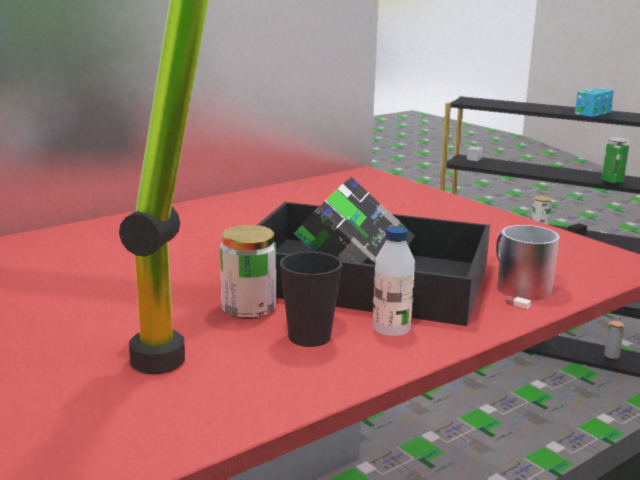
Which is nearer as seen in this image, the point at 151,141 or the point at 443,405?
the point at 151,141

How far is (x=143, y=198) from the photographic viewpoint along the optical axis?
37.89 inches

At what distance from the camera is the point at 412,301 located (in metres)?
1.194

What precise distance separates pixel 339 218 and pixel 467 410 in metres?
1.547

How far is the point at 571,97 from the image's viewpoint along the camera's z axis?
5901 millimetres

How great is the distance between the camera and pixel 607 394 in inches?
107.16

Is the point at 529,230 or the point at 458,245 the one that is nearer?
the point at 529,230

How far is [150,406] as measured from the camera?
3.149ft

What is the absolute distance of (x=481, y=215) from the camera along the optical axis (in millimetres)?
1677

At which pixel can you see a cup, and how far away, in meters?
(310, 296), 1.074 meters

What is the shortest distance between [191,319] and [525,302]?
1.681ft

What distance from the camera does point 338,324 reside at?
3.867 ft

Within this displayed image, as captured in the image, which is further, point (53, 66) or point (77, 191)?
point (77, 191)

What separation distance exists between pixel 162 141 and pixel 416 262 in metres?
0.616

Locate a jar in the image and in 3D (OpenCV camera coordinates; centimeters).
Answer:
(248, 271), at (-10.4, 4.6, 115.7)

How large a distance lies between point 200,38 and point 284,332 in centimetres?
44.7

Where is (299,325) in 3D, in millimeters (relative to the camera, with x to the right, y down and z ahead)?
(-28, 118, 1098)

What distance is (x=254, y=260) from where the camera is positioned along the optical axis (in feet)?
3.783

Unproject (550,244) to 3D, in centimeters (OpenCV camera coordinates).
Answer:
(36.0, 0.7, 124.6)
